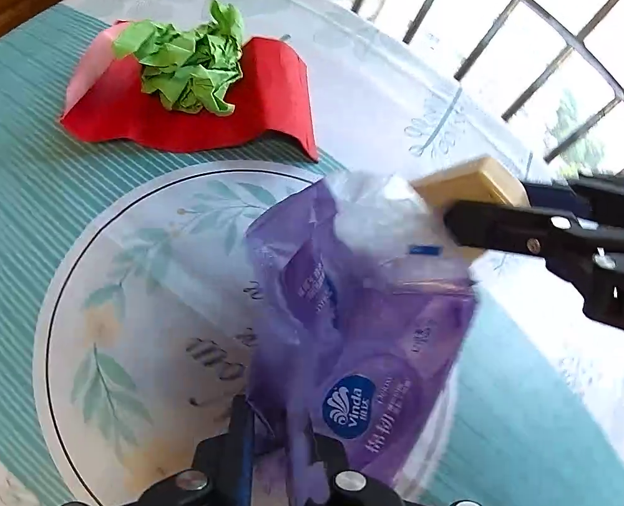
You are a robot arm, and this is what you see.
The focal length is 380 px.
**Between the spot at 299,203 and the spot at 402,368, which is at greater depth?**
spot at 299,203

**What's the distance to the spot at 181,417 from the camera position? [cm] Number only.**
12.7

**The spot at 133,364 vs the spot at 520,452, which is nearer the lens?**
spot at 133,364

**Work out how far the spot at 540,415 is from the spot at 181,417. [cm] Number only.**
19.1

